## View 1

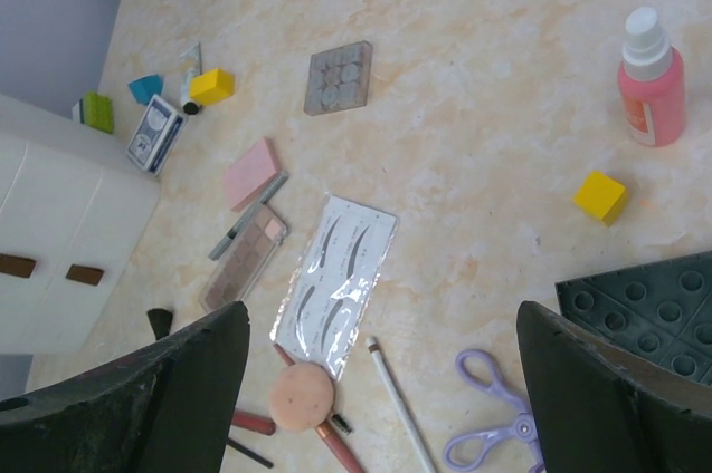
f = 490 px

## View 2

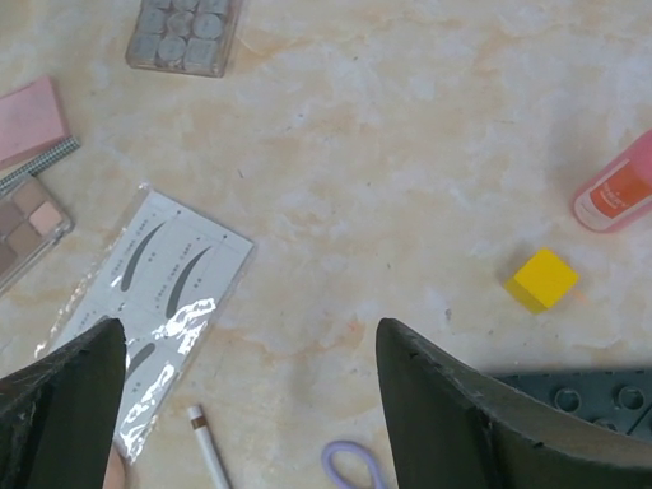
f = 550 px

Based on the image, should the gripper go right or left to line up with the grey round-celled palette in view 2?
Left.

